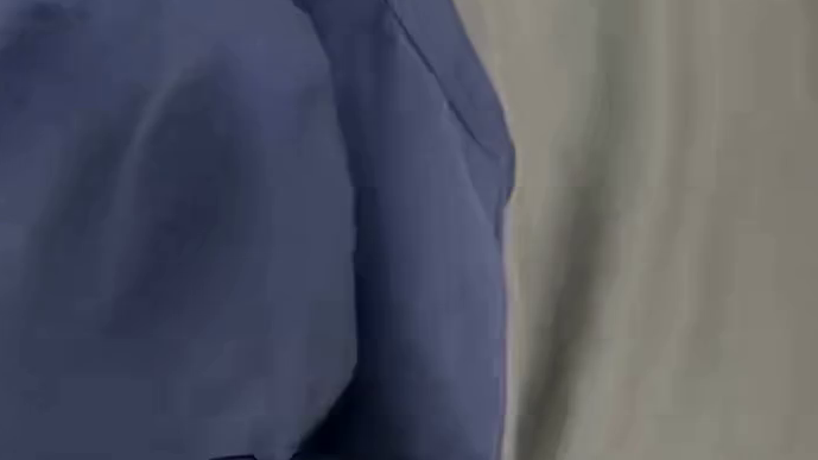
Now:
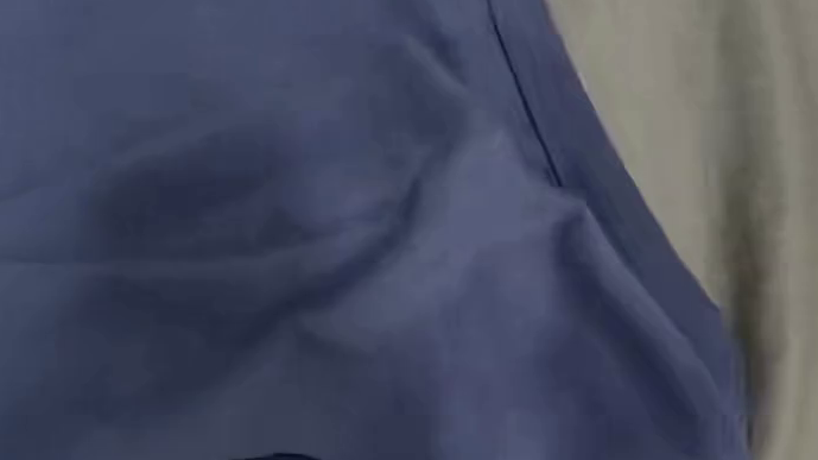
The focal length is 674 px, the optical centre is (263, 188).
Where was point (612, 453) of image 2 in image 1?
[431, 411]
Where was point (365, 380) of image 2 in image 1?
[198, 318]
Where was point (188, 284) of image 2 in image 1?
[46, 216]
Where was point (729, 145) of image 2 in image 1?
[593, 117]
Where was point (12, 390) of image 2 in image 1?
out of view
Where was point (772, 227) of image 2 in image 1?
[627, 203]
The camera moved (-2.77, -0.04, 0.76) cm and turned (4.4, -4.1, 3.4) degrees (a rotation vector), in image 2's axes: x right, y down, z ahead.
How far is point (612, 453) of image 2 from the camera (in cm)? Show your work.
Same point in image 1: (431, 411)
Lens distortion: too large to triangulate
Estimated depth ≈ 13.8 cm
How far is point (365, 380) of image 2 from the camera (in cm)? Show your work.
Same point in image 1: (198, 318)
Lens distortion: small
Without the rotation = (198, 318) rotated by (-4.4, 4.1, -3.4) degrees = (255, 374)
Shift in x = 255 - 365 = -110 px
Pixels from centre = 255 - 263 = -8 px
Depth = (focal length · move right - pixels from centre · move ahead) / shift = (674 · (-2.77) - (-8) · 0.76) / (-110) = (-1866.98 - (-6.08)) / (-110) = -1860.9 / (-110) = 16.9 cm
